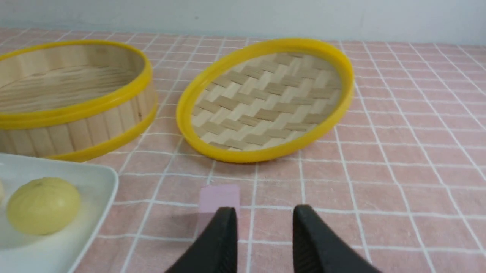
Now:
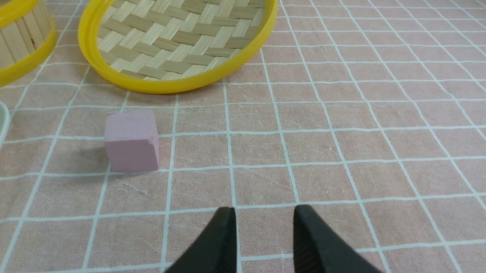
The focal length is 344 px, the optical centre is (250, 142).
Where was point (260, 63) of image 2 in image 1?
[334, 141]
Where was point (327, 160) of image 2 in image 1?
[405, 247]
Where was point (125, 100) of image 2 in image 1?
[211, 170]
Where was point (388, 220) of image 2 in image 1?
out of view
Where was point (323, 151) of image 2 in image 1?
[401, 236]
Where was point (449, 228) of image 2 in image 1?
out of view
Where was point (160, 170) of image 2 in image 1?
[240, 240]
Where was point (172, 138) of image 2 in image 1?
[251, 210]
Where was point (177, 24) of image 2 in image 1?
[259, 104]
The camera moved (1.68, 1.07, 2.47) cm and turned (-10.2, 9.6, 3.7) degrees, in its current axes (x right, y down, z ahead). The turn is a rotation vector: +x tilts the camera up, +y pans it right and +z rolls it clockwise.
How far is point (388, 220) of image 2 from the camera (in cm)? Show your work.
Same point in image 1: out of view, so can't triangulate
Estimated depth ≈ 24.8 cm
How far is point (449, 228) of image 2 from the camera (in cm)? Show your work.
Same point in image 1: out of view, so can't triangulate
Estimated depth ≈ 24.5 cm
